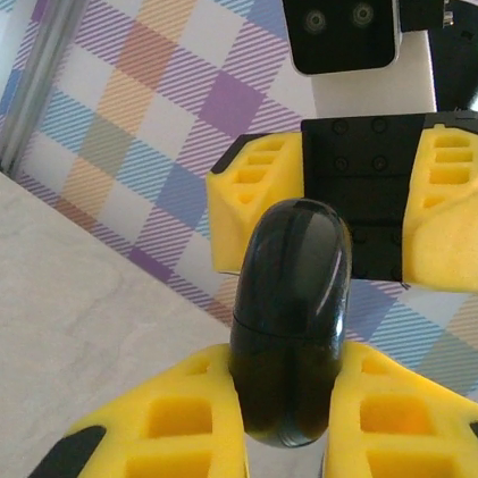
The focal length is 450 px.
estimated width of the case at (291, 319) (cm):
1.9
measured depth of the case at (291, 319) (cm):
6.9
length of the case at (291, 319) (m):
0.044
